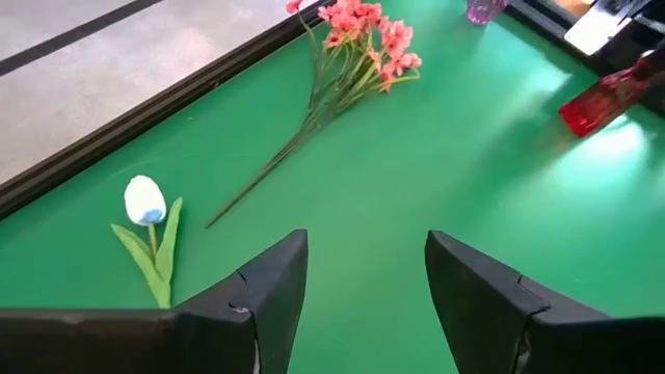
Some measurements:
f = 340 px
the surface at (0, 107) observed depth = 1231 mm
white tulip position in the image = (144, 199)
